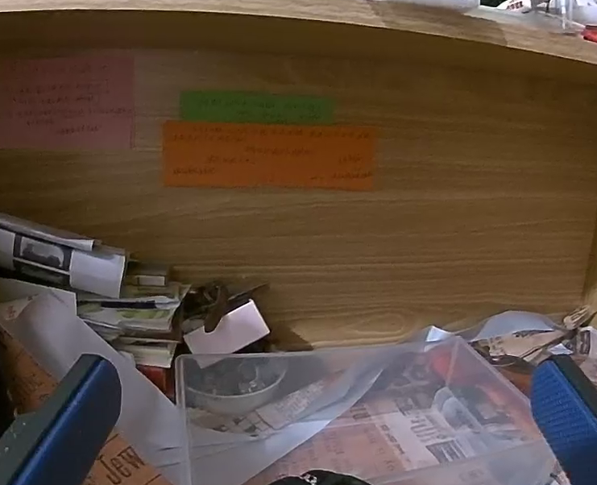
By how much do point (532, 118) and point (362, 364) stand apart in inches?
13.14

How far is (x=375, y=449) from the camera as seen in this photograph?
394 millimetres

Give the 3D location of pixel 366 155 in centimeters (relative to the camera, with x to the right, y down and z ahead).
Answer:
(6.7, -8.7, 48.6)

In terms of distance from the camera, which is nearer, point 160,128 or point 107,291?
point 107,291

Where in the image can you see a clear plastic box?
[359,432]

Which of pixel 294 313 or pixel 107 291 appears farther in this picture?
pixel 294 313

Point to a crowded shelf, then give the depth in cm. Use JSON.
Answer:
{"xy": [279, 9], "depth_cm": 23.0}

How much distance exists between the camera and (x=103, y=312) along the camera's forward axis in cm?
35.8

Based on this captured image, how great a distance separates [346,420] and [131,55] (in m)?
0.388

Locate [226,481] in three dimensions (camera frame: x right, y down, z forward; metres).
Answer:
(-0.057, 0.183, 0.346)

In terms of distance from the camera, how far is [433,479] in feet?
0.901

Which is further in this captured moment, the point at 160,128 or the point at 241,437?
the point at 160,128

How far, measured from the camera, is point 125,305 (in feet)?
1.226

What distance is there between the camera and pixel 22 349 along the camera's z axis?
0.283m

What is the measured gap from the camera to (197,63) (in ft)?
1.411

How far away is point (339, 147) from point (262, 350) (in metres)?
0.212

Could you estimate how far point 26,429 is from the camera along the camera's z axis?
0.077 metres

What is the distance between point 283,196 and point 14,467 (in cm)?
42.6

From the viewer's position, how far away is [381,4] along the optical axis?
236 millimetres
